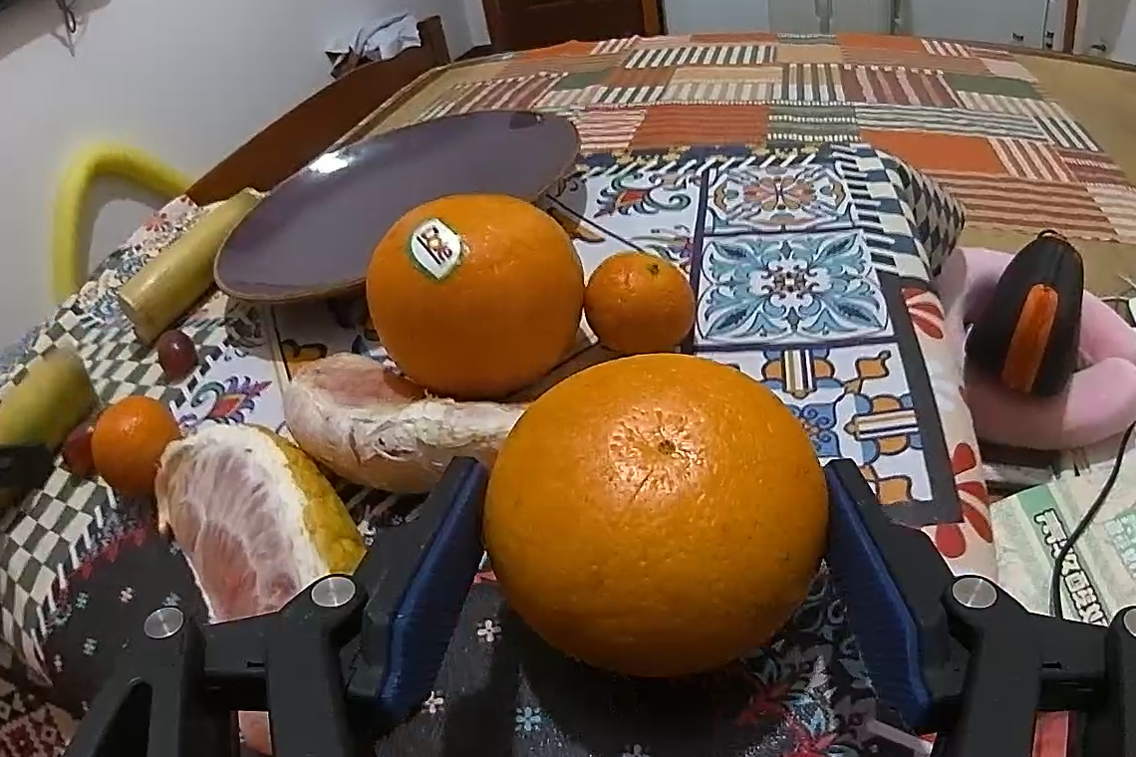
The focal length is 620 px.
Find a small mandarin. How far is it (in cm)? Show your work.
Location: (639, 303)
Edges: (584, 304), (695, 304)
Size in the image = 695 - 584 = 111 px
Physical size ≈ 3.3 cm
Distance from the camera = focal length × physical size / size in the image = 620 × 3.3 / 111 = 18.4 cm
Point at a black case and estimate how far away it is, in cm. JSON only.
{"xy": [1040, 338], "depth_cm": 28.6}
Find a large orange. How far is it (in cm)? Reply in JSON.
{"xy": [657, 512], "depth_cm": 8.8}
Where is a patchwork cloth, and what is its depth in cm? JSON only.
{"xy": [796, 278], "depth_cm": 21.5}
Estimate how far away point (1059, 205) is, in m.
0.573
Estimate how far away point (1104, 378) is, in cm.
31.6
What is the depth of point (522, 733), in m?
0.104
